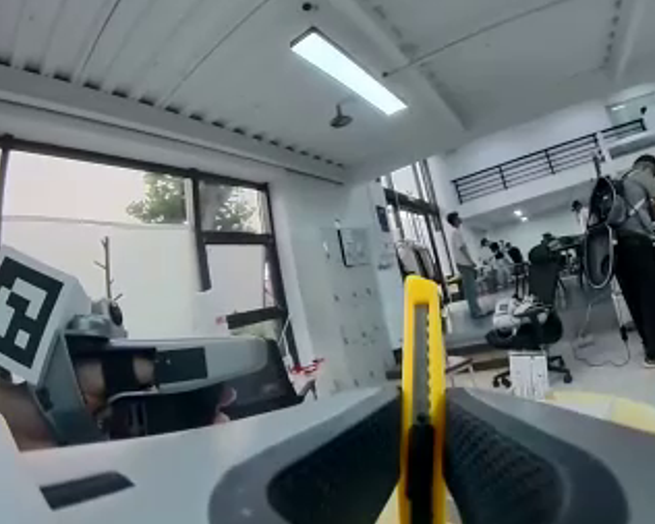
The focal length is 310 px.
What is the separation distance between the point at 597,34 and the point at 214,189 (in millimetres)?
4337

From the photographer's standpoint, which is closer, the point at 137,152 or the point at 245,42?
the point at 245,42

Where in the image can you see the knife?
(421,400)

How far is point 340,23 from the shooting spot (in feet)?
6.357

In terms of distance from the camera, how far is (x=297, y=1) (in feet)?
5.610

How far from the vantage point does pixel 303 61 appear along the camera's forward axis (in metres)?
2.317

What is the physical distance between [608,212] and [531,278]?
947 millimetres

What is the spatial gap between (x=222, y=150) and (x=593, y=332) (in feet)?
14.431

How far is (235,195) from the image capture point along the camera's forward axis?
12.279 feet

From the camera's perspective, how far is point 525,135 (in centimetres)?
454.0

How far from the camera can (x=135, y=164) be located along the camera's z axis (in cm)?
286.4

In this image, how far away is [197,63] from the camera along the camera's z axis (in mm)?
2182

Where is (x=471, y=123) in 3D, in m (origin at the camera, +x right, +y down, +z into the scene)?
(1.731, -1.752, 3.384)

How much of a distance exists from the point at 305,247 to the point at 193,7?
2.485 meters

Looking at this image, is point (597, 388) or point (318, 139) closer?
point (597, 388)

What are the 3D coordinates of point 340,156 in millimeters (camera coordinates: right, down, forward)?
(149, -1458, 4233)

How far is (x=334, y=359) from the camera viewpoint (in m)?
3.383

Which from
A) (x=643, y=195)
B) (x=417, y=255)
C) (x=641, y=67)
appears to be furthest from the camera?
(x=417, y=255)
